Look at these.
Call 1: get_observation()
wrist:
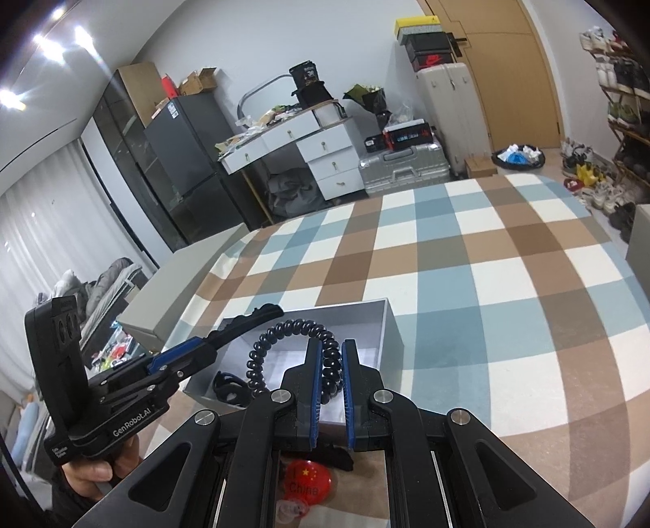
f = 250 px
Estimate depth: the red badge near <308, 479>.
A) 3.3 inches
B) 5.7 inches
B
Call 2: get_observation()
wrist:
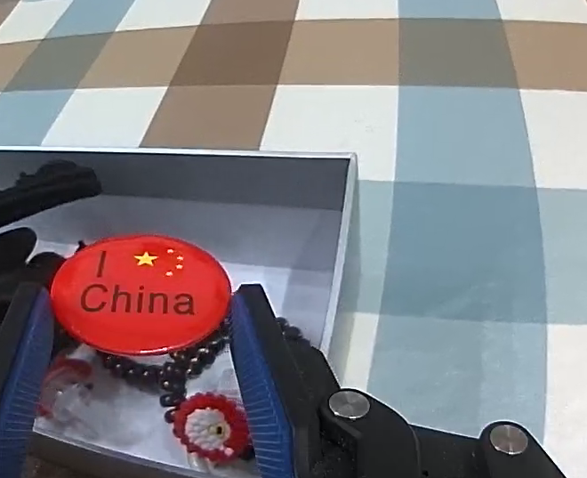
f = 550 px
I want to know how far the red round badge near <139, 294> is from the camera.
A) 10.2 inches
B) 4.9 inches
B
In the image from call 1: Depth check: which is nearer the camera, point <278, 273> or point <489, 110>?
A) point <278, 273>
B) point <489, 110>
A
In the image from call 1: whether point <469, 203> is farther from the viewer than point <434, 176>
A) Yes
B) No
B
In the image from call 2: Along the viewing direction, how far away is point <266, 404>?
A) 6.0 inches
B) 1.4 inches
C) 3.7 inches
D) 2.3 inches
C
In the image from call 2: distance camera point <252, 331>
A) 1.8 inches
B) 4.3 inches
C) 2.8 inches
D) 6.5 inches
B
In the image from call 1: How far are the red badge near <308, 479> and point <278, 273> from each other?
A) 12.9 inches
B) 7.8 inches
A
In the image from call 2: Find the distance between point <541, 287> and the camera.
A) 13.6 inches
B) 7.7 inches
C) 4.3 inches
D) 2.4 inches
B
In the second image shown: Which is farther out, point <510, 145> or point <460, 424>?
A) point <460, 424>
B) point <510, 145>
B
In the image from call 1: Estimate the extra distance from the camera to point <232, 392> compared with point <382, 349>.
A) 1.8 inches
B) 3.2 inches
A
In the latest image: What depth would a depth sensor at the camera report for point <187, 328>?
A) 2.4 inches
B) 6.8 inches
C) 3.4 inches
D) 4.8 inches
D
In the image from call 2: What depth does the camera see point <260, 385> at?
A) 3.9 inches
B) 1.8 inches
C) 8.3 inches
A
